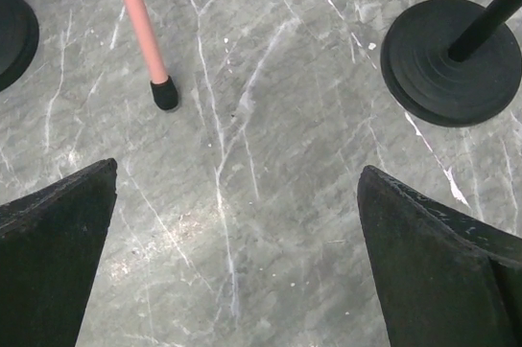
Which way, and how far, should the hand shift sideways to be centered on the clip stand at (450, 50)? [mm]
Answer: Right 164 millimetres
How much approach distance remains between the fingertips and the clip stand at (450, 50)? [mm]
Answer: 177 millimetres
